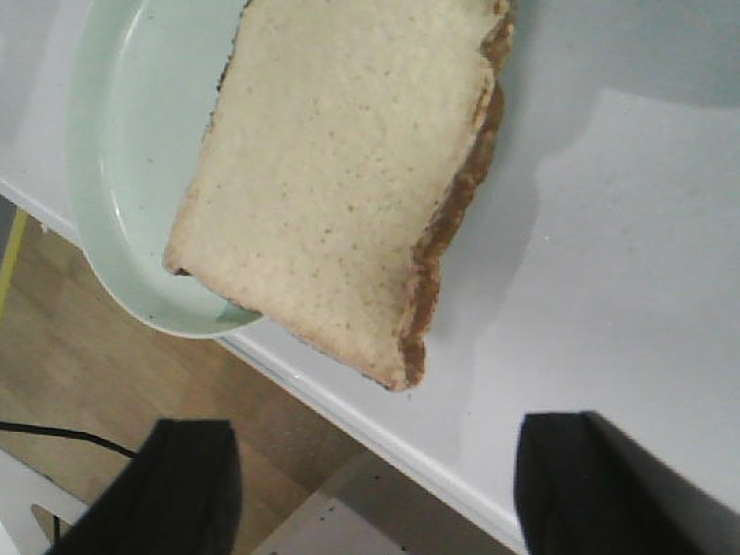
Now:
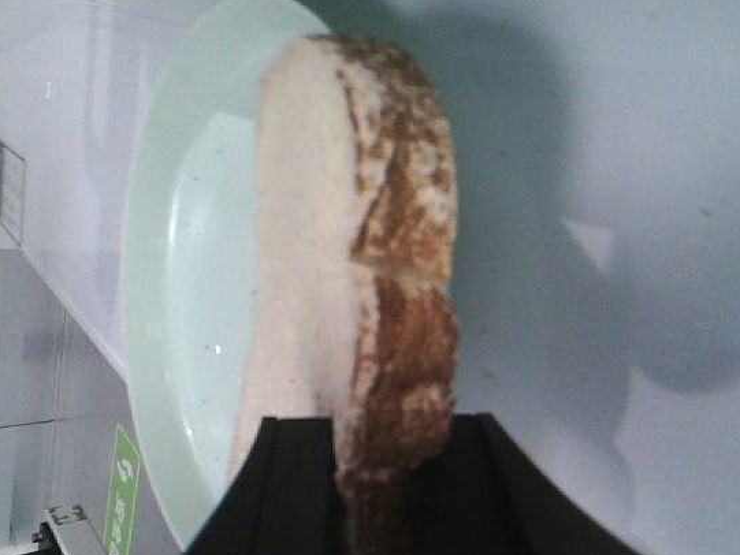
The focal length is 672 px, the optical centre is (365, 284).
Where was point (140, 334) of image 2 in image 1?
[77, 147]
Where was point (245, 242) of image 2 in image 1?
[204, 70]
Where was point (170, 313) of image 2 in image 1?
[106, 134]
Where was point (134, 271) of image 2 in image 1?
[79, 90]
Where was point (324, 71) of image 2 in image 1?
out of view
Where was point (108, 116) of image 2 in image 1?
out of view
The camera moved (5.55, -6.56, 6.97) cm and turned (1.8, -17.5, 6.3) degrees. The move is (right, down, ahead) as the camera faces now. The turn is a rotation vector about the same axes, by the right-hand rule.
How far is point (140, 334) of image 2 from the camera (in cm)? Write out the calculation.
Match in image 1: (77, 147)
Lens distortion: small
Without the rotation = (77, 147) rotated by (-1.8, 17.5, -6.3) degrees = (288, 198)
Shift in x = 288 - 140 = 148 px
Pixels from centre = 288 - 365 = -77 px
Depth = (focal length * move right - pixels from centre * move ahead) / shift = (672 * 5.55 - (-77) * 6.97) / 148 = (3729.6 - (-536.69)) / 148 = 4266.29 / 148 = 28.8 cm
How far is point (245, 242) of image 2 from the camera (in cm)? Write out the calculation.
Match in image 1: (204, 70)
Lens distortion: small
Without the rotation = (204, 70) rotated by (-1.8, 17.5, -6.3) degrees = (392, 106)
Shift in x = 392 - 245 = 147 px
Pixels from centre = 392 - 365 = 27 px
Depth = (focal length * move right - pixels from centre * move ahead) / shift = (672 * 5.55 - 27 * 6.97) / 147 = (3729.6 - 188.19) / 147 = 3541.41 / 147 = 24.1 cm
